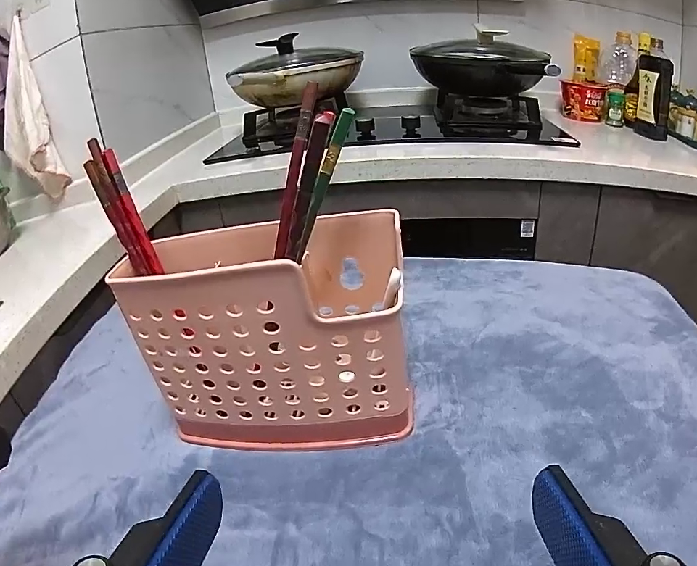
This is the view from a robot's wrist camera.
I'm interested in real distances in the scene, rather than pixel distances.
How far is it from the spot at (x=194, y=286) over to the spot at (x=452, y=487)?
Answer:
7.7 inches
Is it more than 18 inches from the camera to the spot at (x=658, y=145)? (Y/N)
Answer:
Y
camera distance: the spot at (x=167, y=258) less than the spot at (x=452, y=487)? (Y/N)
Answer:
N
